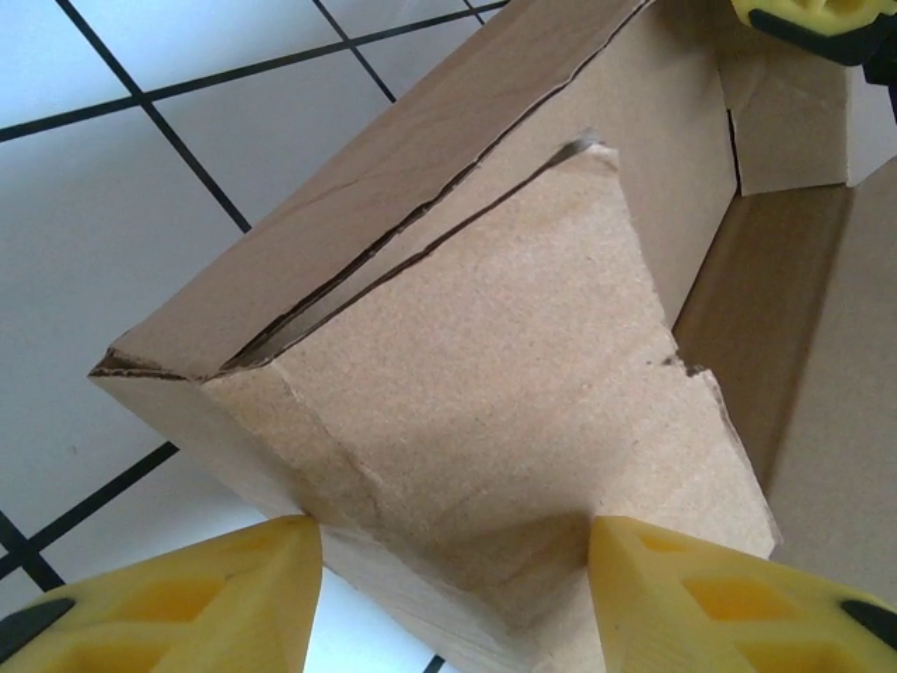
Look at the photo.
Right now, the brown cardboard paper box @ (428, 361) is 3.8 centimetres from the gripper tips.
